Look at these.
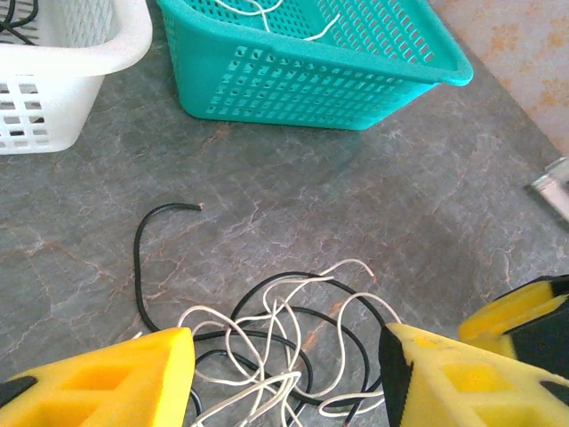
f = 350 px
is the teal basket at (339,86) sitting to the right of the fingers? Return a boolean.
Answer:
true
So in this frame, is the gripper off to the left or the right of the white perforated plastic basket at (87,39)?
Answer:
right
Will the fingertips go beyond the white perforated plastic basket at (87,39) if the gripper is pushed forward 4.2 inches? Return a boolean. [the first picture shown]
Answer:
false
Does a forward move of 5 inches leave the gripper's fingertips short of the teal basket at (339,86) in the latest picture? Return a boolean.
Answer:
true
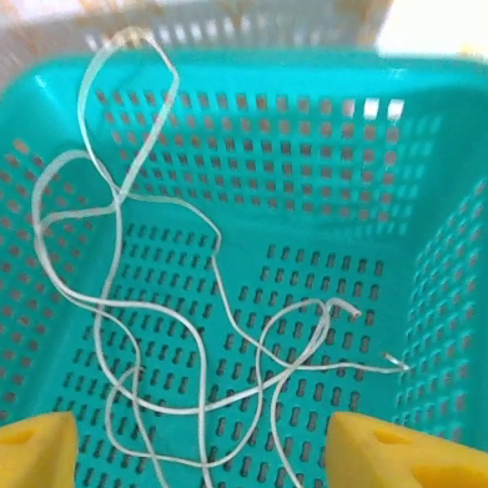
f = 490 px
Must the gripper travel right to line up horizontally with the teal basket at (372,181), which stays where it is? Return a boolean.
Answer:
true
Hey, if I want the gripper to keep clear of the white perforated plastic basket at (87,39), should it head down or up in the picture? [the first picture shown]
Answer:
down
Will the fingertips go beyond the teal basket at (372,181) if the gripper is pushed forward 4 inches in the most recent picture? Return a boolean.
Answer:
false
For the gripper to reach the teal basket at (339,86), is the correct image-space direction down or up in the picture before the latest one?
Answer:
up
